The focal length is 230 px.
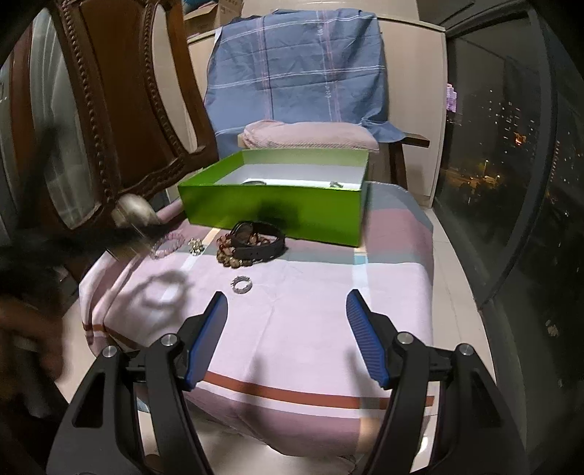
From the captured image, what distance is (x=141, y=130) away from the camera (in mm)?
283

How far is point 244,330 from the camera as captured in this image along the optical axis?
184 millimetres

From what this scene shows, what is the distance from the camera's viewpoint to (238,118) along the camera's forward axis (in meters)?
0.994

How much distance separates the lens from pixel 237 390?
136mm

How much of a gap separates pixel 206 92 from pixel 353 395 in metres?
1.300

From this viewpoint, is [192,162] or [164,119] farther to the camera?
[192,162]

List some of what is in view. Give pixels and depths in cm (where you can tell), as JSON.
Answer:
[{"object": "cloth-covered desk", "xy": [310, 318], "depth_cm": 19.0}, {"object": "black watch", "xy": [261, 238]}, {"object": "box", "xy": [274, 208], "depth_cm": 27.4}]

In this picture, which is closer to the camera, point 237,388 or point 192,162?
point 237,388

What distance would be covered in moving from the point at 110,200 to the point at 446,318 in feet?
3.065

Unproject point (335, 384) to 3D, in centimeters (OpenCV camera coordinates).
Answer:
(3.4, 10.7, 13.5)

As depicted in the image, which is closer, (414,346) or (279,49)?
(414,346)

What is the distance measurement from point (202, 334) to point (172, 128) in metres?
0.402

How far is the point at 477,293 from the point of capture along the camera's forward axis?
2.038 ft

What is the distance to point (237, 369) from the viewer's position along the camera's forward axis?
5.97 inches

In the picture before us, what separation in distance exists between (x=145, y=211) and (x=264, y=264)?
142 millimetres

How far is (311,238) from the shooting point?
0.918 feet

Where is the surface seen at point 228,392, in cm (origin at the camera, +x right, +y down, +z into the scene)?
(-4.5, 11.6, 13.4)

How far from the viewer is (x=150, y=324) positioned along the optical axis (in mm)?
187
